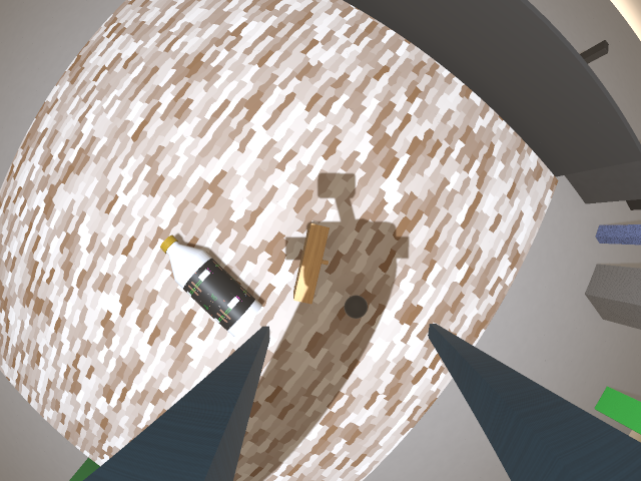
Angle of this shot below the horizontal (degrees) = 84
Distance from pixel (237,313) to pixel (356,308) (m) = 0.187
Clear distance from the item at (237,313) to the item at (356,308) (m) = 0.135
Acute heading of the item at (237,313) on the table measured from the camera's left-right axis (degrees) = 44
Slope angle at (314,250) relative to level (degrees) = 0
